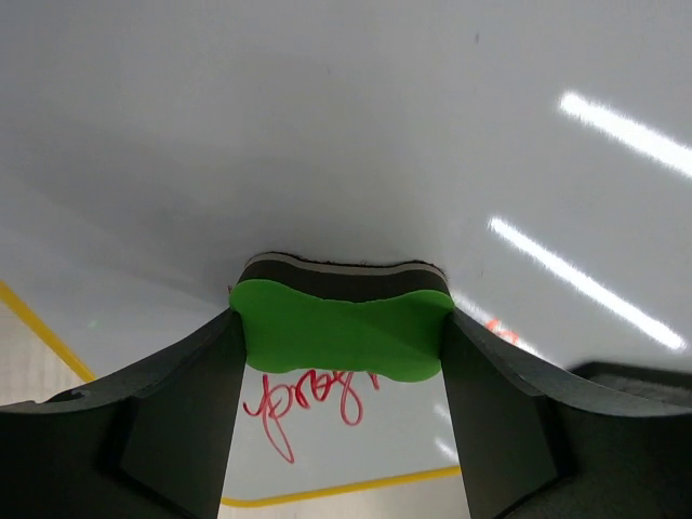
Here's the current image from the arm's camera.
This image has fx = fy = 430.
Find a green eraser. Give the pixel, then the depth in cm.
(341, 333), 14cm

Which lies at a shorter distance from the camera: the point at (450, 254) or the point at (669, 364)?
the point at (450, 254)

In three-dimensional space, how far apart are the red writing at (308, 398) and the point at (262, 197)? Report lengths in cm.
~9cm

